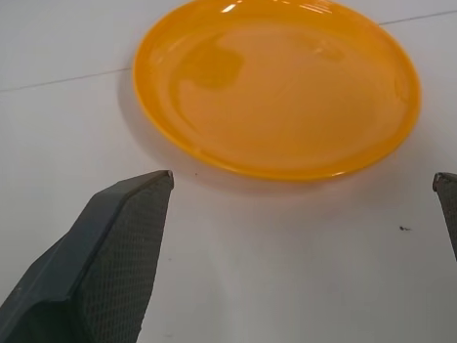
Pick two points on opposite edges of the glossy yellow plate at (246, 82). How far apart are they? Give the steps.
Real size ≈ 19.6 cm
Endpoints: (134, 76), (419, 93)
Size in the image = sqrt((419 - 134)^2 + (93 - 76)^2) = 286 px
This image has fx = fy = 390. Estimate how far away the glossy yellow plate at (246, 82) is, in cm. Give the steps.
Depth = focal length * real size / size in the image = 390 * 19.6 / 286 = 26.7 cm
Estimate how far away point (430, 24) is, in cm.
36.2
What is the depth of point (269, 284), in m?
0.192
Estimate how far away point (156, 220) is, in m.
0.090
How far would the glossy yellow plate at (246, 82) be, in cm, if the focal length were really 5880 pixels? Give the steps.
Depth = focal length * real size / size in the image = 5880 * 19.6 / 286 = 403.0 cm
